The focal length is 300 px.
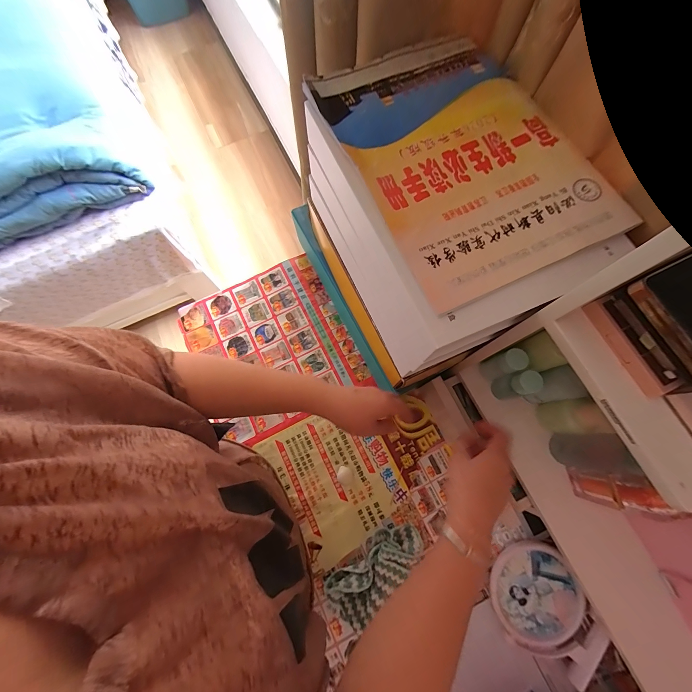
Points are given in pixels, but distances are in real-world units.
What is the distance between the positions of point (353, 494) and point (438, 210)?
1.362 feet

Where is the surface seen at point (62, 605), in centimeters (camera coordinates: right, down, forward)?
(-11.8, 10.8, 12.5)

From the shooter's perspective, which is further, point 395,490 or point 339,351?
point 339,351

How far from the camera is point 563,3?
0.236m

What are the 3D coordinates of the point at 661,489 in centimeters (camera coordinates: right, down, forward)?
(21.1, 9.6, 20.1)

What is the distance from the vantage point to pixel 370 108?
11.80 inches

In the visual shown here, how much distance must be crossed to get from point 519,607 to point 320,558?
0.281 meters

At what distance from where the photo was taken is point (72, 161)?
2.292 ft

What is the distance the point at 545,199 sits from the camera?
26.3 centimetres

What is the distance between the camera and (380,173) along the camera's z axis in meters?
0.274

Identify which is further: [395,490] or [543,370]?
[395,490]

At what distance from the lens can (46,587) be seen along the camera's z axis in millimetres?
125

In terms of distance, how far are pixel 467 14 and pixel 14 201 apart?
3.317 ft

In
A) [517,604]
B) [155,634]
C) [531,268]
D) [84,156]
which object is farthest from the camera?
[84,156]

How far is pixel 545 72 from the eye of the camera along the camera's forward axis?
0.277 m

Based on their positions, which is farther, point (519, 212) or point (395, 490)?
point (395, 490)

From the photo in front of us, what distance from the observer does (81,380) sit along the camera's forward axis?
7.47 inches

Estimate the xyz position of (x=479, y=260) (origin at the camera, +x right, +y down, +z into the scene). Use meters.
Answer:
(0.111, -0.071, 0.249)

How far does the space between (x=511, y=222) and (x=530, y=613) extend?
0.504 m

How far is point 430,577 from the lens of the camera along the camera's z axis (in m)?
0.269

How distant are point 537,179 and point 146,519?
0.390 metres

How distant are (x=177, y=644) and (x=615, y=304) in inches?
13.36

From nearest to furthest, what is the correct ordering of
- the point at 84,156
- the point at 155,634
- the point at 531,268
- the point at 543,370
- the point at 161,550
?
the point at 155,634, the point at 161,550, the point at 531,268, the point at 543,370, the point at 84,156
